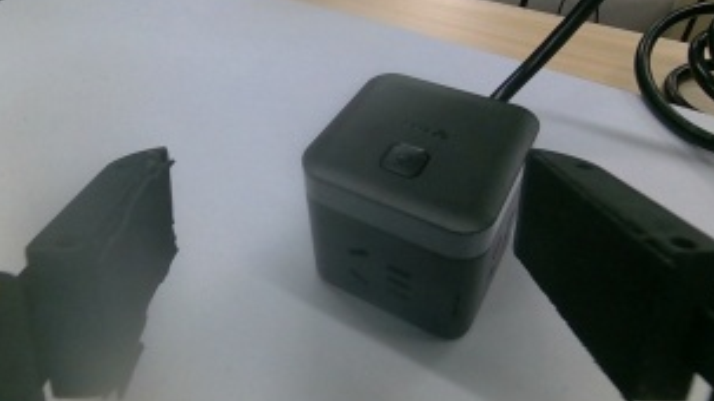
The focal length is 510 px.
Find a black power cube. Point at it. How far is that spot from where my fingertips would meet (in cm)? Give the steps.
Where the fingertips would meet: at (339, 178), depth ≈ 11.2 cm
Black power cube: at (418, 194), depth ≈ 14.0 cm
Forward = object depth - fingertip depth = 14.0 - 11.2 = 2.8 cm
Right of the fingertips ≈ 2.4 cm
Down from the fingertips ≈ 0.6 cm
Straight-line distance = sqrt(forward^2 + right^2 + down^2) = sqrt(2.8^2 + 2.4^2 + 0.6^2) = 3.7 cm
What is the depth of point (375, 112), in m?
0.168
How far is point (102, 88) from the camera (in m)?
0.306
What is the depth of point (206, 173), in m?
0.240
